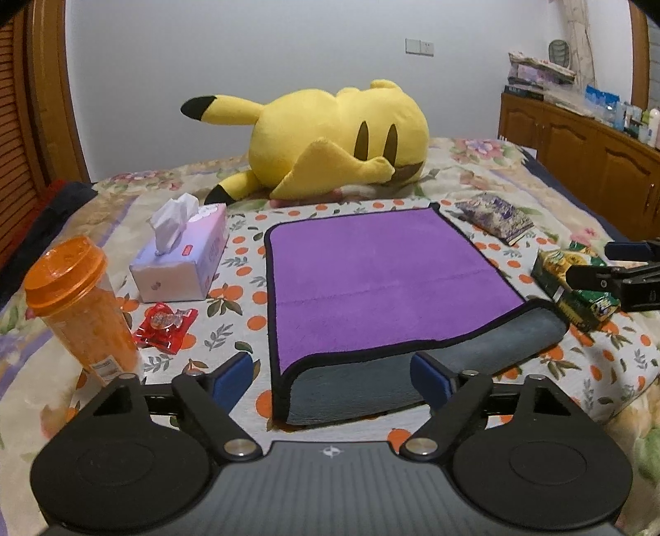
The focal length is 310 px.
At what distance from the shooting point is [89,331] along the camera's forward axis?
0.184 m

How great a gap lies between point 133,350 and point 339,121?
52.9cm

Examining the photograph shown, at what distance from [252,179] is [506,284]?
1.740 feet

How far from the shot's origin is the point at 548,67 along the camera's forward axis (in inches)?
41.84

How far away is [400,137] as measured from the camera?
555 mm

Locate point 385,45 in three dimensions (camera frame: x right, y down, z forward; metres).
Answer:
(0.274, -1.279, 1.244)

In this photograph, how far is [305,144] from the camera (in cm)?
52.7

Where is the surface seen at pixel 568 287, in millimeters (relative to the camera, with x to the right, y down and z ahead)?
(284, 2, 292)

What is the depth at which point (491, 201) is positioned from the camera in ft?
1.574

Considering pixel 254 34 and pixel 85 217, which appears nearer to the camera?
pixel 85 217

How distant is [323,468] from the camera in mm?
54

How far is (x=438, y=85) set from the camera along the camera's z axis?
4.640ft

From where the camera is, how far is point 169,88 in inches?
46.95

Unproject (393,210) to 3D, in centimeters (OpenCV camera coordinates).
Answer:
(10.2, -12.9, 50.8)

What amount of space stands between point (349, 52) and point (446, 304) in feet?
5.069

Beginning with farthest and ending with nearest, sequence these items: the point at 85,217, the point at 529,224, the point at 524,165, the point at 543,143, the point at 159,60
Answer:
the point at 543,143, the point at 159,60, the point at 524,165, the point at 85,217, the point at 529,224

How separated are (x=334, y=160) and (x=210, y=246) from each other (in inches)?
10.48

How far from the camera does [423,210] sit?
0.508 m

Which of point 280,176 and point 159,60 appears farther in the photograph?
point 159,60

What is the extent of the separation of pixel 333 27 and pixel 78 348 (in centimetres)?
169.5

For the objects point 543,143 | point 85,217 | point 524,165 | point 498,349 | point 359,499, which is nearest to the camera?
point 359,499

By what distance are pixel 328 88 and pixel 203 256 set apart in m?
1.453

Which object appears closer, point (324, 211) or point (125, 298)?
point (125, 298)
